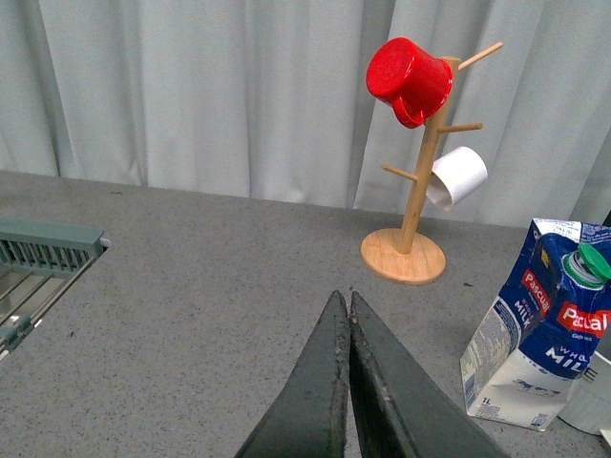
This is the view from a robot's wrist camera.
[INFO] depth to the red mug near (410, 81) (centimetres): 39.1
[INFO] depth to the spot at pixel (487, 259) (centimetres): 61.3
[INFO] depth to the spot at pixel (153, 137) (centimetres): 69.1
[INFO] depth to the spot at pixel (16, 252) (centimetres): 60.8
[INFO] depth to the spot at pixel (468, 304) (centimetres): 52.0
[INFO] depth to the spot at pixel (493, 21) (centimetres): 51.4
